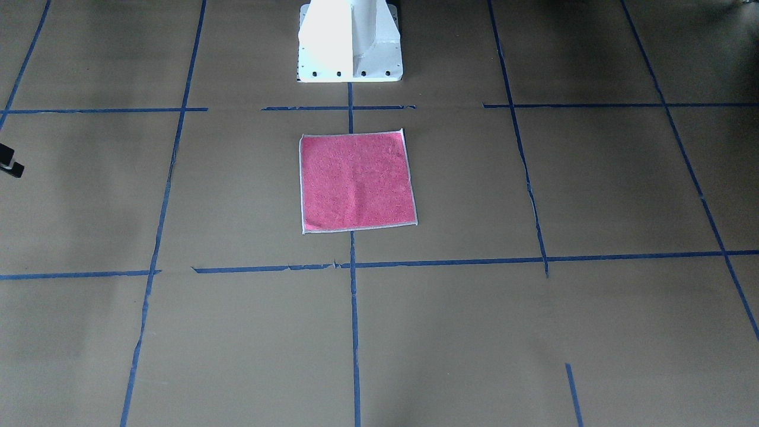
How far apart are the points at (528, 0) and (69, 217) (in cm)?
128.3
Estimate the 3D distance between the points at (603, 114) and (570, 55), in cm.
20.1
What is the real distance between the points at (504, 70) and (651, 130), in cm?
38.9
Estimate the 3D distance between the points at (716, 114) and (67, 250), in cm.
152.6
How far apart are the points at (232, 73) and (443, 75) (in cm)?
53.1
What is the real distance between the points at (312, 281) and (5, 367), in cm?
55.4
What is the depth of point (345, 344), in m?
0.771
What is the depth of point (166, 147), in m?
0.925
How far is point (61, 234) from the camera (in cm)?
83.5
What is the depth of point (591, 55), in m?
1.107
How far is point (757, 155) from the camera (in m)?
0.990
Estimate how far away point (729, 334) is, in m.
0.811
